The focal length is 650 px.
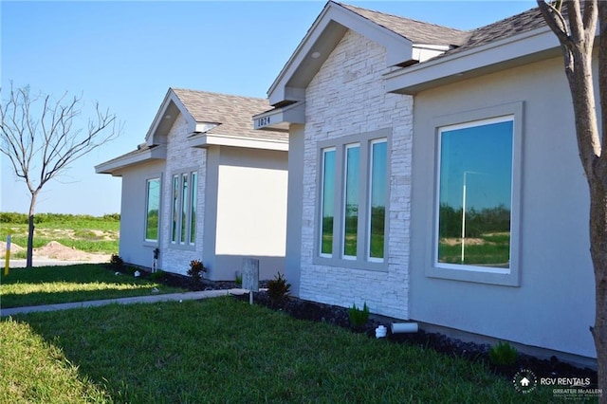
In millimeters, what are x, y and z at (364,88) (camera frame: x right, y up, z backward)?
(1002, 1857, -10625)

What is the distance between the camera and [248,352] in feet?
25.7

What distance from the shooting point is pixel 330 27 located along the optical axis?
36.8 feet

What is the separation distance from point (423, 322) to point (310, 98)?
502 centimetres

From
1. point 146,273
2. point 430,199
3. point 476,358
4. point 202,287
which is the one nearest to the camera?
point 476,358

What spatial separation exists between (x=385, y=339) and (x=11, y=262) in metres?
20.5

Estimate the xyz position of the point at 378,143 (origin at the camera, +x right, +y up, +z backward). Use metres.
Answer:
(1.20, 0.93, -10.34)

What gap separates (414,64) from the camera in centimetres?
879

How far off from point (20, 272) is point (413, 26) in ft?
45.0

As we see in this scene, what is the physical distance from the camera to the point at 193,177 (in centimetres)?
1703

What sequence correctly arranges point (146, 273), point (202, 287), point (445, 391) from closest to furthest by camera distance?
point (445, 391), point (202, 287), point (146, 273)

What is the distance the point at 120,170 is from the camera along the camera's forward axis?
23250 millimetres

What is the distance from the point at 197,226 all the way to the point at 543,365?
35.4 feet

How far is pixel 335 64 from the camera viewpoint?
11.5m

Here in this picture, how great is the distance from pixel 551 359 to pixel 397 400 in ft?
7.61

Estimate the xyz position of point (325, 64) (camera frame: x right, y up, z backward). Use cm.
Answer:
(41, 250, -1182)

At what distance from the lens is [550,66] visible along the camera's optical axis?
7.37 metres

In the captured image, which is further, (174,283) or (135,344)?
(174,283)

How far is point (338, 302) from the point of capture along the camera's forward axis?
1098 cm

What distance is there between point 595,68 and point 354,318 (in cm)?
466

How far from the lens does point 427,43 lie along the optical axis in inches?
353

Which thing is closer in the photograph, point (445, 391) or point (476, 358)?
point (445, 391)

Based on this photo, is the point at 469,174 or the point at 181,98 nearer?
the point at 469,174
